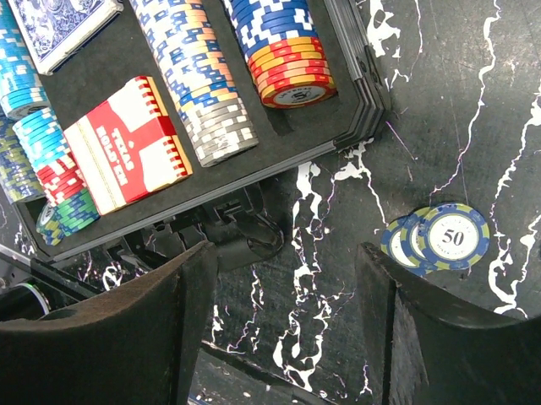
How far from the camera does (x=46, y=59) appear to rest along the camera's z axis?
0.869ft

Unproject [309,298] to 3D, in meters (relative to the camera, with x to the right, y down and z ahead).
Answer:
(0.030, 0.073, 0.278)

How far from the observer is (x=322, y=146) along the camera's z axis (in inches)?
7.40

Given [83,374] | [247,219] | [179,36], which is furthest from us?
[247,219]

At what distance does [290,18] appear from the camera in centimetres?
16.9

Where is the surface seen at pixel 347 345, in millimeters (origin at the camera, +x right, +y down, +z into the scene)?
(58, 109, 272)

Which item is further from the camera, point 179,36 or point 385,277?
point 179,36

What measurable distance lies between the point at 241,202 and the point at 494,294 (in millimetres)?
165

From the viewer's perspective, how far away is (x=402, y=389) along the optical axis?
0.08m

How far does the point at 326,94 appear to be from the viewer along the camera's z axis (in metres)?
0.19

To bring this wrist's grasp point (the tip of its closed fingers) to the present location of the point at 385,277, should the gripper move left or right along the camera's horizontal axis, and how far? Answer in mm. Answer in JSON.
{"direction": "right", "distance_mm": 26}

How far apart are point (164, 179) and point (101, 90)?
0.08 metres

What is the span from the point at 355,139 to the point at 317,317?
156 millimetres

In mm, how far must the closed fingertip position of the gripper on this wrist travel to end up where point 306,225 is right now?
117

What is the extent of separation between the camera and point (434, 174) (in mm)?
212

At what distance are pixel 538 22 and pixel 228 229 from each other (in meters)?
0.22

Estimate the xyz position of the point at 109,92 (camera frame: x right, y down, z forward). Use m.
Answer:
(-0.106, -0.073, 0.252)

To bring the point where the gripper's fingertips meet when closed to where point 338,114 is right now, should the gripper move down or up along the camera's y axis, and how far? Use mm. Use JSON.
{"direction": "up", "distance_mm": 63}

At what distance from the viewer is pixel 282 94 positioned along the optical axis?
0.18 metres

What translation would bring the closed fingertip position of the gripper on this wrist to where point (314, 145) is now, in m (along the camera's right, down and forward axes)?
(0.018, -0.049, 0.041)

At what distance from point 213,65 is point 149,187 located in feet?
0.30

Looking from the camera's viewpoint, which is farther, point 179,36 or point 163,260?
point 163,260

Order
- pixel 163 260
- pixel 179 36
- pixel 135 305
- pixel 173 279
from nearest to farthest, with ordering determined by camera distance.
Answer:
pixel 135 305, pixel 173 279, pixel 179 36, pixel 163 260

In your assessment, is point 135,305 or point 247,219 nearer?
point 135,305

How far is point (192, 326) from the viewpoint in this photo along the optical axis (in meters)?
0.12

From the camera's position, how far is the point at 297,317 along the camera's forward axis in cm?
28.9

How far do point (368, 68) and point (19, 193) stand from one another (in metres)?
0.29
